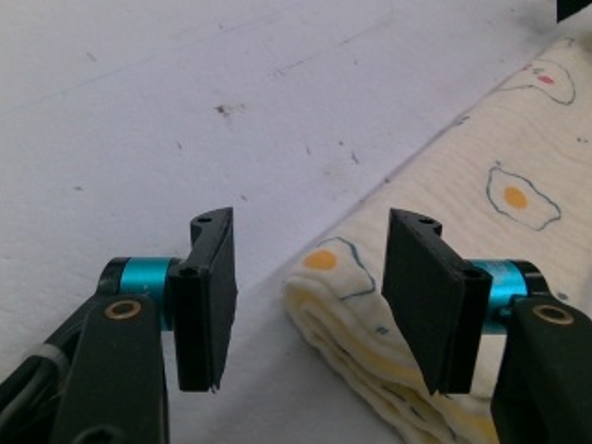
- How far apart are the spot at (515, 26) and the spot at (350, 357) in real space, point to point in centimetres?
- approx. 29.2 cm
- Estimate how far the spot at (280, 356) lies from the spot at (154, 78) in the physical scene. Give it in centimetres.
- approx. 12.2 cm
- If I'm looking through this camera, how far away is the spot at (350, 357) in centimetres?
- approx. 11.8 cm
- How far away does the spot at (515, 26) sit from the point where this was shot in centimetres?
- approx. 29.8 cm
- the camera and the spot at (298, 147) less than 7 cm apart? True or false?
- false
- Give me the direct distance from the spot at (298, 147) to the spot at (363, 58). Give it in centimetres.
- approx. 8.3 cm
